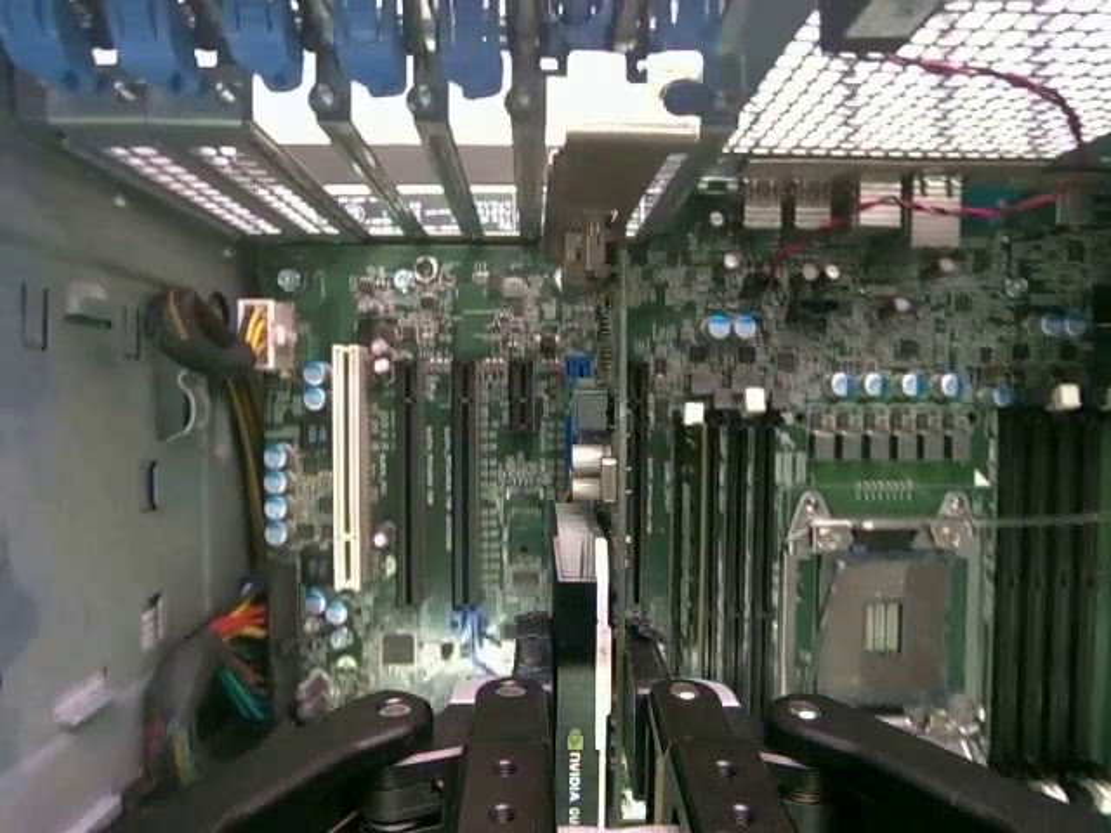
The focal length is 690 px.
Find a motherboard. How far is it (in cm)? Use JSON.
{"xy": [808, 400], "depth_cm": 25.4}
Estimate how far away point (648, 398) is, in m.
0.25
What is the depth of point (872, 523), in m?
0.25
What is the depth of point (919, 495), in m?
0.26
